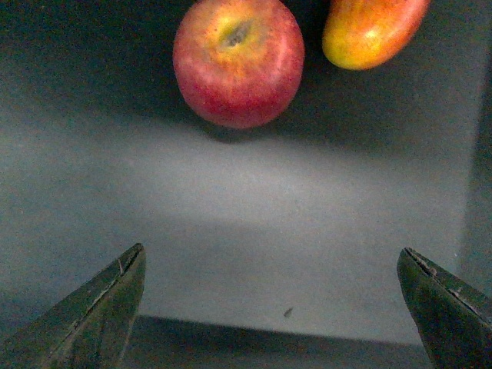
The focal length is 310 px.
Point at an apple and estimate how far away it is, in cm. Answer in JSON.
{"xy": [237, 58], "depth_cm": 15.6}
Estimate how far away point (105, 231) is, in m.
0.216
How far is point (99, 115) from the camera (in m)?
0.213
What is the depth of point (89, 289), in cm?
7.5
